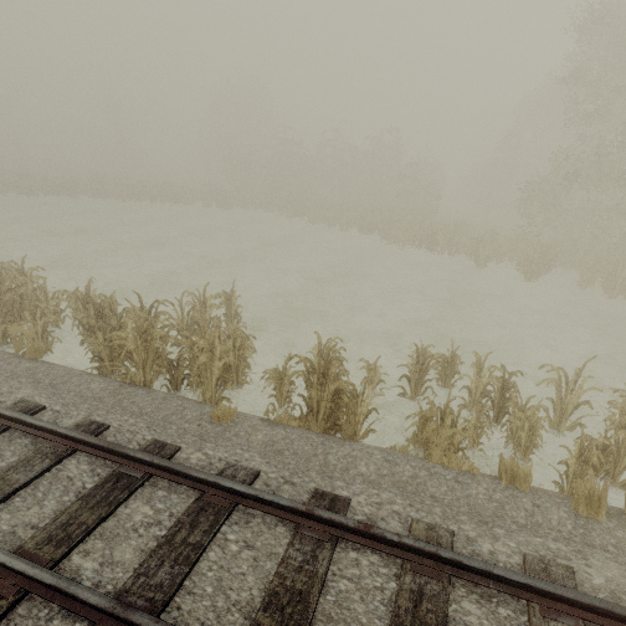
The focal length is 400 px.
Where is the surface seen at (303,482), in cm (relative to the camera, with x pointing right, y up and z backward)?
(-10, -217, -510)

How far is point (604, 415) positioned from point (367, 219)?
19686 mm

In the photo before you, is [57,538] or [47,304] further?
[47,304]

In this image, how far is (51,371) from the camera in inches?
304

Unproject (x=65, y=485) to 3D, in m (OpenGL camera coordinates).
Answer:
(-2.97, -2.08, -5.00)

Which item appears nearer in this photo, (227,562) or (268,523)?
(227,562)

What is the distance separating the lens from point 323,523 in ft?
14.4

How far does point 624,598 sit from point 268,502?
12.3 ft

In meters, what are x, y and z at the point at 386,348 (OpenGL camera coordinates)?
(2.18, -1.03, -11.44)

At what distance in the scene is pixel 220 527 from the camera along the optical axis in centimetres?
443

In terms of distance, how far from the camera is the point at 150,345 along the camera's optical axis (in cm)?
784

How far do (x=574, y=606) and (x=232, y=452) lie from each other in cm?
420

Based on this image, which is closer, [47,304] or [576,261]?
[47,304]

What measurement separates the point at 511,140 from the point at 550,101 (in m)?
3.97

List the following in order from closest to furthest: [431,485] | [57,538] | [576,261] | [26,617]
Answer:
[26,617], [57,538], [431,485], [576,261]

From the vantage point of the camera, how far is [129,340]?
7922 mm

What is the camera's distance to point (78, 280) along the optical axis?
16.4m

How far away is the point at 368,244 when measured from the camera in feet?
83.2

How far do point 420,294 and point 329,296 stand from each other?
3.77 metres

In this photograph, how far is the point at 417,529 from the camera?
4.39 meters

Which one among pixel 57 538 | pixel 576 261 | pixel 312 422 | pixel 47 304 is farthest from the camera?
pixel 576 261

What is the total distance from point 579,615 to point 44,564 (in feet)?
16.7
